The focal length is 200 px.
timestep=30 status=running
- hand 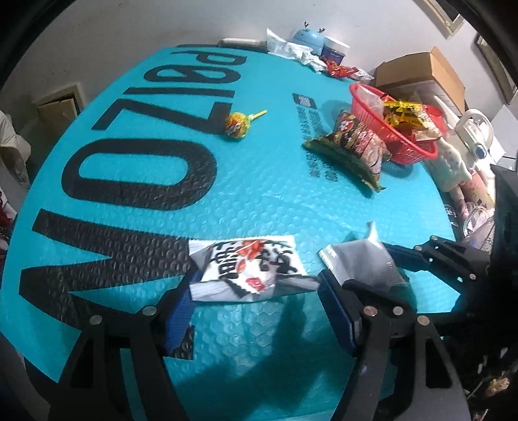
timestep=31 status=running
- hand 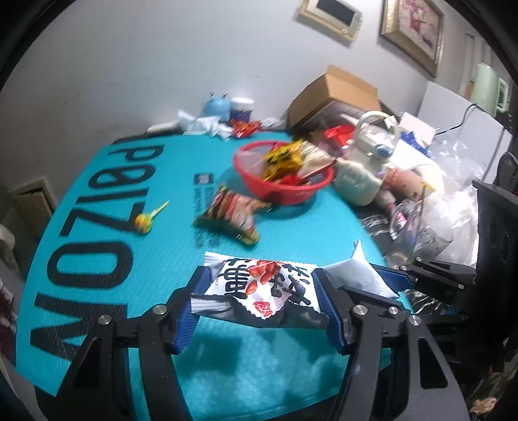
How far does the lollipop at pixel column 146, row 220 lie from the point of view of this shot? Around 251 mm.
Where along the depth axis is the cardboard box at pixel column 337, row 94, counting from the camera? The camera is 423 mm from the cardboard box at pixel column 337, row 94.
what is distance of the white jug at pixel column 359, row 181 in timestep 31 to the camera About 325 mm from the camera.
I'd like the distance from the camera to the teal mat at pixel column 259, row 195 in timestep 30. The depth is 166 mm.
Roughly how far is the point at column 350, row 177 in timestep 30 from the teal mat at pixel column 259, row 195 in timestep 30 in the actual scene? Just about 113 mm.
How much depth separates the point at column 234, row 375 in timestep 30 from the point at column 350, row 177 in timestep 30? Depth difference is 106 mm.
